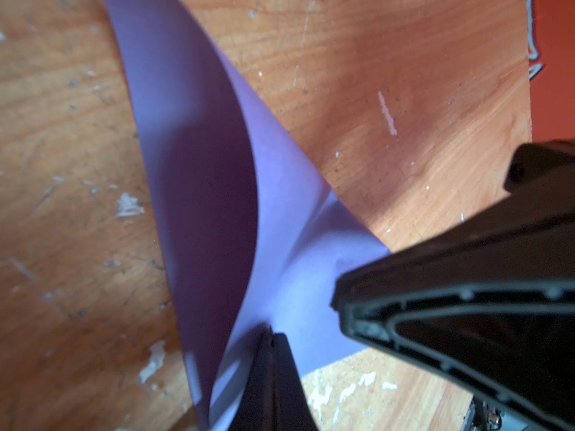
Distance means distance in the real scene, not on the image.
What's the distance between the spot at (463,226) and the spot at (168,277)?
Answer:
About 0.088 meters
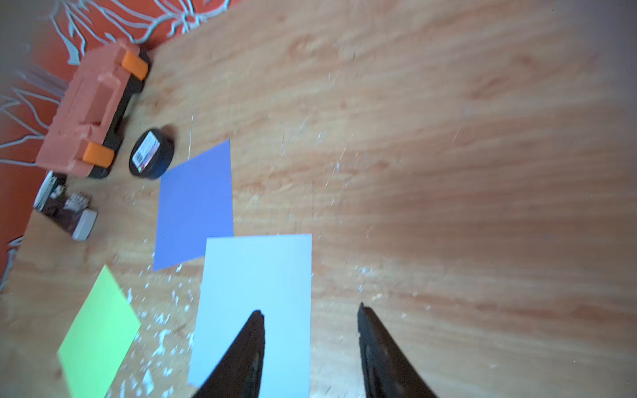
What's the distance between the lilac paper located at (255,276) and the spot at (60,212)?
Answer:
About 0.502 meters
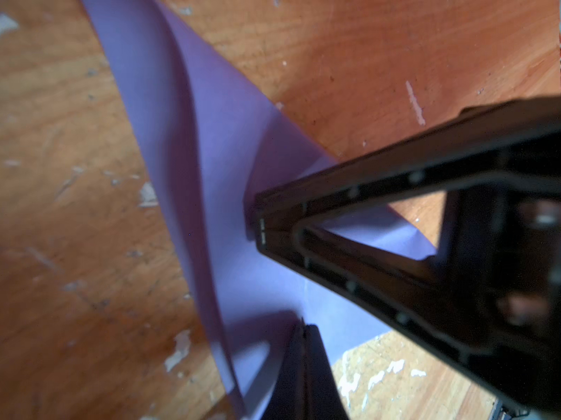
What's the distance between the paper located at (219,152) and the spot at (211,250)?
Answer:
About 0.030 meters
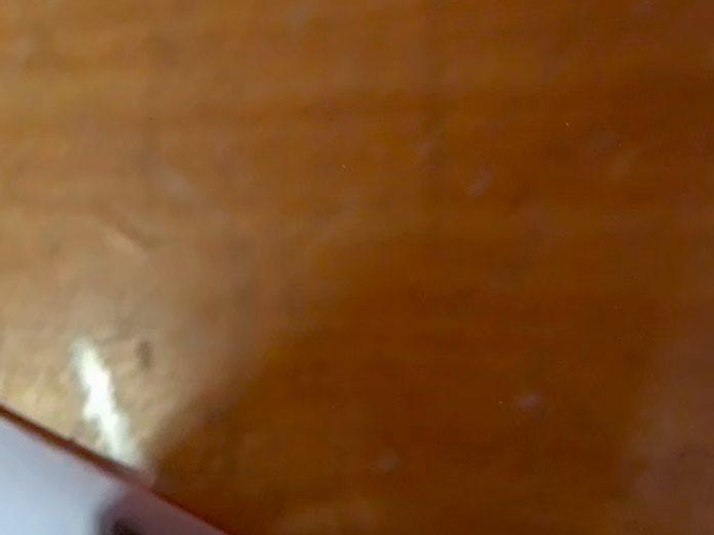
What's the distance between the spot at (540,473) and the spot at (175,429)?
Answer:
About 0.041 meters
